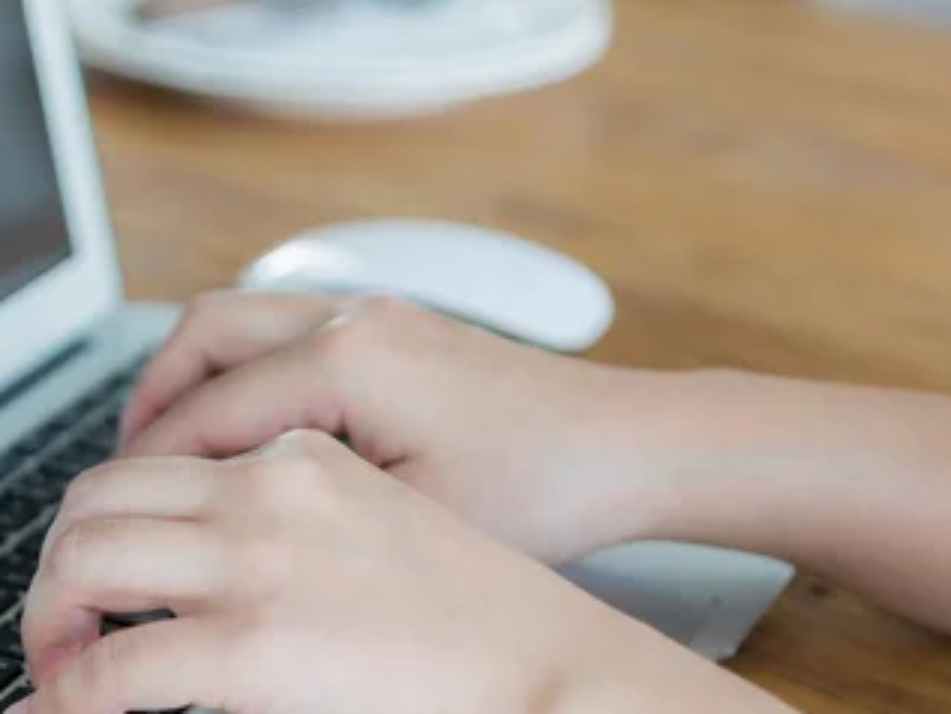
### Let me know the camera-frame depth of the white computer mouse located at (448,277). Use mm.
952 millimeters

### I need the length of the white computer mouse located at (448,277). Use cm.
10.2 centimeters

